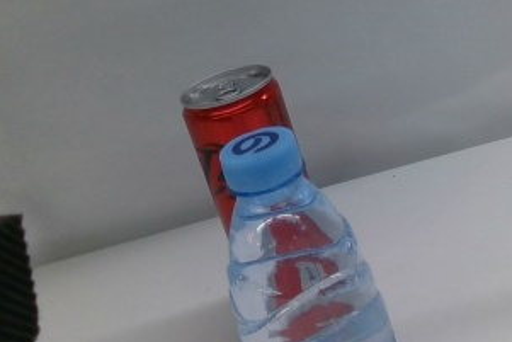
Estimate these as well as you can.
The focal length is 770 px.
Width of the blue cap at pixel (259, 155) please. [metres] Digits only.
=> 0.030
